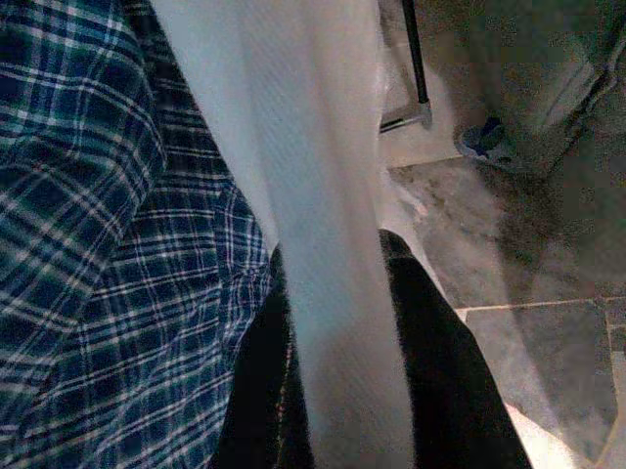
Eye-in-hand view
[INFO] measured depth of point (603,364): 579 millimeters
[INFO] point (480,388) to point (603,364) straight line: 674 millimeters
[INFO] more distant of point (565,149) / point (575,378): point (575,378)
